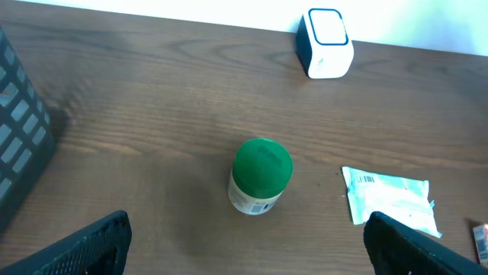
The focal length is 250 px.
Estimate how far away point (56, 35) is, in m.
0.47
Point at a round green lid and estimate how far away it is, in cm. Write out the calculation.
Position in the image: (263, 163)
Endpoints: (248, 195), (275, 141)
Apparent size = sqrt((275 - 248)^2 + (195 - 141)^2) = 60 px
Real size ≈ 6.8 cm
Distance = focal length * real size / apparent size = 250 * 6.8 / 60 = 28.3 cm
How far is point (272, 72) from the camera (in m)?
0.49
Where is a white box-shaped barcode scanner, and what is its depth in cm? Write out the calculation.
Position in the image: (324, 44)
Endpoints: (296, 43), (351, 43)
Apparent size = 351 - 296 = 55 px
Real size ≈ 10.9 cm
Distance = focal length * real size / apparent size = 250 * 10.9 / 55 = 49.5 cm
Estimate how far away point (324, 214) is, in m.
0.34
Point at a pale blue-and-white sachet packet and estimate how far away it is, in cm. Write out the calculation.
Position in the image: (392, 195)
Endpoints: (347, 195), (432, 208)
Apparent size = sqrt((432 - 347)^2 + (208 - 195)^2) = 86 px
Real size ≈ 11.8 cm
Distance = focal length * real size / apparent size = 250 * 11.8 / 86 = 34.3 cm
